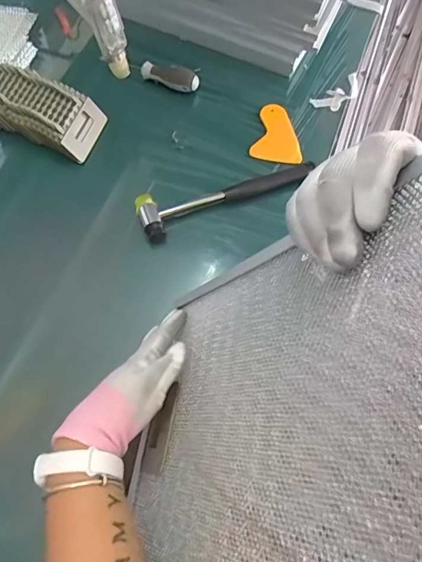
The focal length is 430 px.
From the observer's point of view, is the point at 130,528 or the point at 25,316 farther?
the point at 25,316

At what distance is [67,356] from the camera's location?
2.685 ft

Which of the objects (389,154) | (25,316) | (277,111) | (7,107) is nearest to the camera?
(389,154)

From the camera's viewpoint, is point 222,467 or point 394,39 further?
point 394,39

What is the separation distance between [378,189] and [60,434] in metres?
0.288

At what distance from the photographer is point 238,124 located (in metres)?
0.787

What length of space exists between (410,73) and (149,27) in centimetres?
56.1

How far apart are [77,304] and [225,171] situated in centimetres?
40.7

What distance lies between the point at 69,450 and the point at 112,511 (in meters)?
0.056

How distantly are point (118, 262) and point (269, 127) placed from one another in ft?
1.363

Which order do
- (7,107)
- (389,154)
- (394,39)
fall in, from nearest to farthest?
(389,154), (7,107), (394,39)

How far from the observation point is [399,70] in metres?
0.924

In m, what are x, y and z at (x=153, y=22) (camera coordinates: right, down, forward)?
(-0.092, -0.412, 0.680)

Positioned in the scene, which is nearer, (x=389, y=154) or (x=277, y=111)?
(x=389, y=154)

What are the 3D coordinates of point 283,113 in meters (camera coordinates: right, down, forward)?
(0.104, -0.239, 0.616)

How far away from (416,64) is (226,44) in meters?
0.487

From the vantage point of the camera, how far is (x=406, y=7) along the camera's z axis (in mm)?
959

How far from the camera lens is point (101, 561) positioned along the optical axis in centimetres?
28.6

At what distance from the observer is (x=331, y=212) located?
247mm

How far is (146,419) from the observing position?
359mm

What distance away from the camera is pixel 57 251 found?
31.85 inches

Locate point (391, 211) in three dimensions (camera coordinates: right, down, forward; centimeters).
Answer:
(10.0, -3.9, 24.1)

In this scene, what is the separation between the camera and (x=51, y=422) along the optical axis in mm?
778
